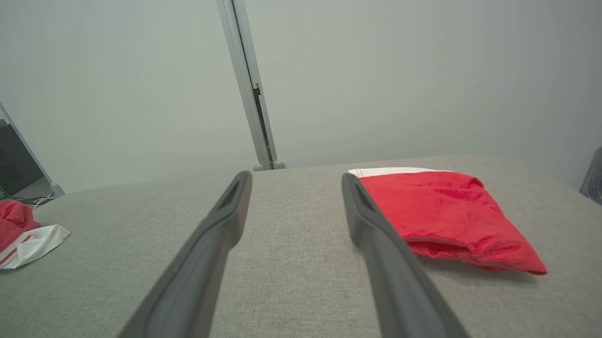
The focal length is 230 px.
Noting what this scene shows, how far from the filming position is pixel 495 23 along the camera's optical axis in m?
0.532

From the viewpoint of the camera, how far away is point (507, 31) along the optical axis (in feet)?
1.758

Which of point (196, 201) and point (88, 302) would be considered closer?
point (88, 302)

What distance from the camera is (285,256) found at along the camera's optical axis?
25.9 cm

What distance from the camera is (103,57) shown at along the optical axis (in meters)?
0.680

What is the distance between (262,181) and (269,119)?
13.63 inches

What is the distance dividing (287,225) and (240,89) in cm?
51.5

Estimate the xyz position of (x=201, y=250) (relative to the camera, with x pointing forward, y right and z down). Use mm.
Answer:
(68, -29, 25)

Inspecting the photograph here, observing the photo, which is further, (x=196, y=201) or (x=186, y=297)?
(x=196, y=201)

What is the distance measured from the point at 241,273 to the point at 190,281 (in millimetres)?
208

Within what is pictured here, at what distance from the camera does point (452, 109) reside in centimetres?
64.2

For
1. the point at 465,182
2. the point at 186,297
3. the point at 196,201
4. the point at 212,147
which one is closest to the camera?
the point at 186,297

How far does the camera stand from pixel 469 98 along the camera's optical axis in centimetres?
62.2

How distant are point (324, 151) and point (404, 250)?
0.694 meters

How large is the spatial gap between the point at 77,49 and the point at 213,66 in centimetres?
44.6

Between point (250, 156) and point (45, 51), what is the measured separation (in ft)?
2.425

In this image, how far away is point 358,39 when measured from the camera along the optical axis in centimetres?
59.1

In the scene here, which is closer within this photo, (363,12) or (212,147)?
(363,12)

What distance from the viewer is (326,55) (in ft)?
2.028

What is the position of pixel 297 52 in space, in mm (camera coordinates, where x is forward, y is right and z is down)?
(624, -5, -314)

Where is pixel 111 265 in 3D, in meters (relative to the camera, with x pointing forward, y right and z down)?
(0.285, -0.239, 0.126)

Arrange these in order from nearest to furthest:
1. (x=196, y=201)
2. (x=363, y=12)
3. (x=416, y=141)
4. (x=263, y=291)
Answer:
(x=263, y=291)
(x=196, y=201)
(x=363, y=12)
(x=416, y=141)

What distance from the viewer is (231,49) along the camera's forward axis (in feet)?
2.074
